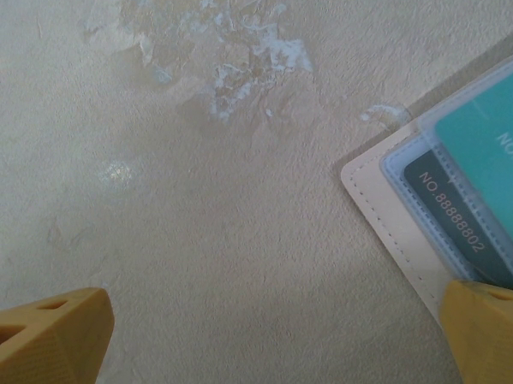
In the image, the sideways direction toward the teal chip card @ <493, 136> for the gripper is right.
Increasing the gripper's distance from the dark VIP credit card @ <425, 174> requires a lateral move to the left.
